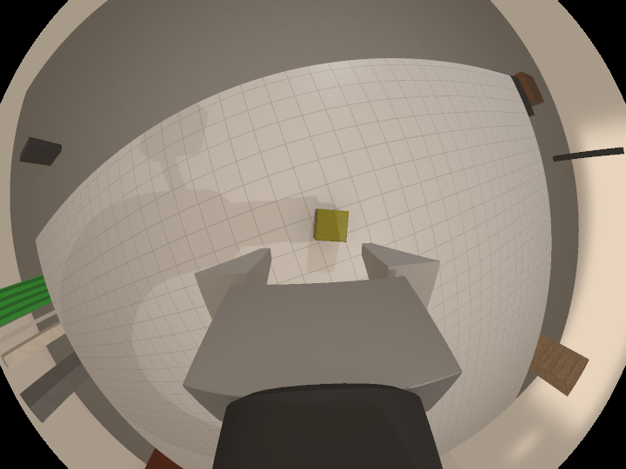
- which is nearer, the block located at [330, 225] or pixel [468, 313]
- The block located at [330, 225]
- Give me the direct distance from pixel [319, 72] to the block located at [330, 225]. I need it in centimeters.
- 19.9cm
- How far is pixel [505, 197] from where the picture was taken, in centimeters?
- 25.6cm
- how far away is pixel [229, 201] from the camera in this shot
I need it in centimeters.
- 22.2cm
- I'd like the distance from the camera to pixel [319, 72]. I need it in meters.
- 0.214m
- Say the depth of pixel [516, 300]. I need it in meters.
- 0.285m
